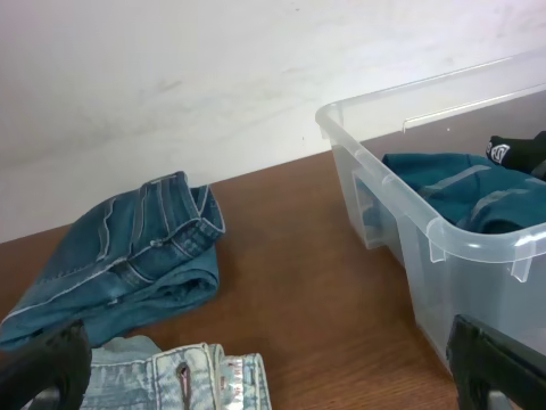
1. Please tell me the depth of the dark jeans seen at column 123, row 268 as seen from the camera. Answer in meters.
Roughly 0.358 meters.
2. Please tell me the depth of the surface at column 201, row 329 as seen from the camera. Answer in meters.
Roughly 0.343 meters.
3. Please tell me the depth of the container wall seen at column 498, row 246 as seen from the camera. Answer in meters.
Roughly 0.163 meters.
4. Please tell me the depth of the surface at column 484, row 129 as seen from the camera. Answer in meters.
Roughly 0.422 meters.
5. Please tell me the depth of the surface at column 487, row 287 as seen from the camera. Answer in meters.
Roughly 0.187 meters.
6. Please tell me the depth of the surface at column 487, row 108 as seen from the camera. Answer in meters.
Roughly 0.410 meters.
